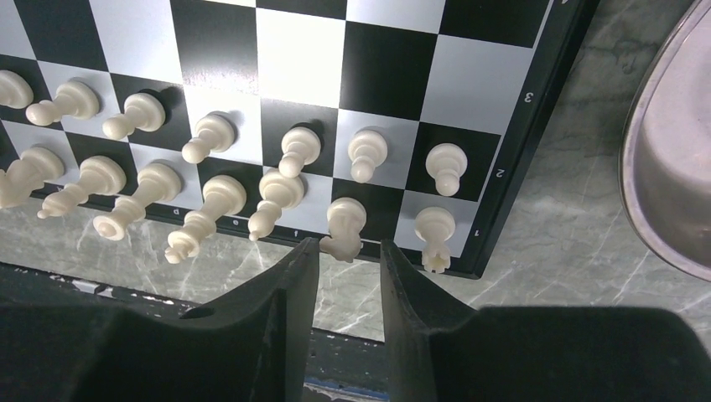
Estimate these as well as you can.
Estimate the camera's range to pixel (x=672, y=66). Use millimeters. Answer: Roughly 130 mm.
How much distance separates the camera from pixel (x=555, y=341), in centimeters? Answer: Roughly 3.1 cm.
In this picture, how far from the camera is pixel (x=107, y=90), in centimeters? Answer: Roughly 15.0 cm.
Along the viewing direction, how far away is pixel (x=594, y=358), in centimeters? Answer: Roughly 3.0 cm.
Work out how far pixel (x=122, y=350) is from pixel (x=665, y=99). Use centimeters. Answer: Roughly 17.9 cm.
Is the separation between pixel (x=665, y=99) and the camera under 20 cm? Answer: Yes.
